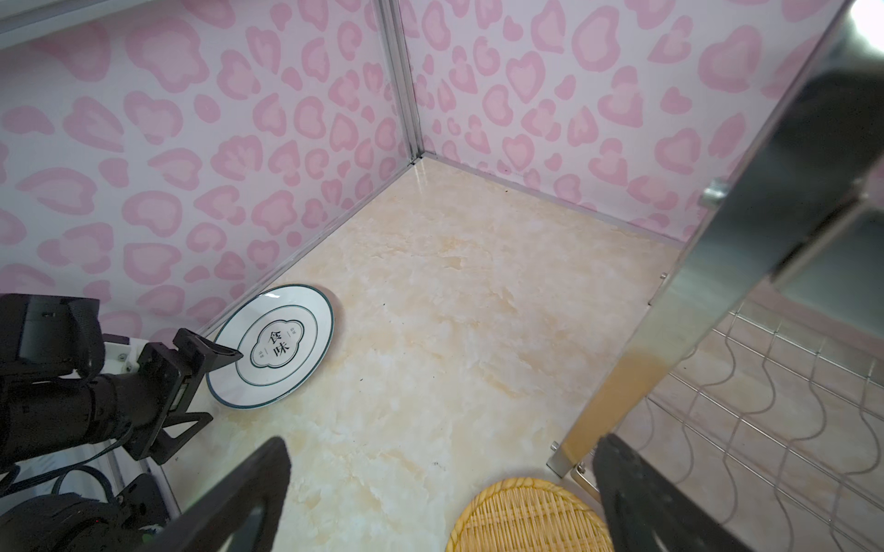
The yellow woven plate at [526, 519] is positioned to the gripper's right.
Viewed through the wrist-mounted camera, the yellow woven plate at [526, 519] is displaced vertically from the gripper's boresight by 0.263 metres down.
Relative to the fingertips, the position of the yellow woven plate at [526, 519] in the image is lower.
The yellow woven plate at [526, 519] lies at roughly 0.319 metres from the camera.
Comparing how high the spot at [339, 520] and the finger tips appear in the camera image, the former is lower.
